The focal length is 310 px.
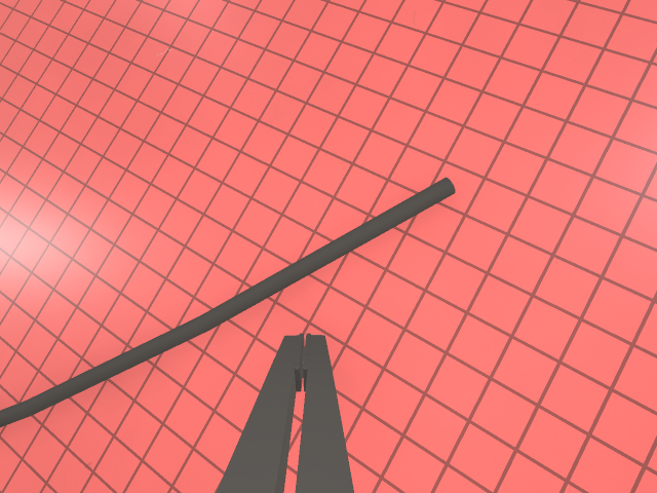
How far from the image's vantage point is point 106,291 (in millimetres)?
137

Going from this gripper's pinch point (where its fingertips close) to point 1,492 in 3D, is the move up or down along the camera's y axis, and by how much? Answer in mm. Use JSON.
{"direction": "down", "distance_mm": 67}

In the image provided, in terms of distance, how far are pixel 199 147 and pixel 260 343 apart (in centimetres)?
9.0

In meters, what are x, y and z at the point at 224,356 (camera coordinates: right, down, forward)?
(-0.041, 0.043, 0.122)

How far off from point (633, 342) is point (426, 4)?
147 millimetres

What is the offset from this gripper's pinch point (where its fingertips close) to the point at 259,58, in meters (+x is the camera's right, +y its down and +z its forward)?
(-0.023, -0.121, 0.030)

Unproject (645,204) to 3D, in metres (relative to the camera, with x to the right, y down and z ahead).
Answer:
(0.106, -0.014, 0.105)

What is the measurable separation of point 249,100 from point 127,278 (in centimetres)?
9.5

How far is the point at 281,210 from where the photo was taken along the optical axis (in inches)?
5.05

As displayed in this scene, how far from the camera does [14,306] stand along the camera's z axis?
0.473 feet

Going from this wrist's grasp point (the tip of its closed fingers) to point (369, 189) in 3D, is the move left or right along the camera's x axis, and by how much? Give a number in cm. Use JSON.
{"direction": "right", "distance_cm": 2.4}

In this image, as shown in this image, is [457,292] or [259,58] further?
[259,58]

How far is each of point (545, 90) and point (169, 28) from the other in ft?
0.562

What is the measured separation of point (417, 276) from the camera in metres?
0.114

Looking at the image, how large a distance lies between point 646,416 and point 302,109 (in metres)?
0.159

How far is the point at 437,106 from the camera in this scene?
124mm

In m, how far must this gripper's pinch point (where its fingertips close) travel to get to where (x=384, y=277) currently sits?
0.037

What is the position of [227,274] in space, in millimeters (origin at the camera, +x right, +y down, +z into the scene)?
(-41, 12, 128)

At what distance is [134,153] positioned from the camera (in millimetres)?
146

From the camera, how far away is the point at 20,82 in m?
0.167

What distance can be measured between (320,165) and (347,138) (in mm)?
16

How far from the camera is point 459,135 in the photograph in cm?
12.0

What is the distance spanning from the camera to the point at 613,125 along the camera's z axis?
0.363 ft
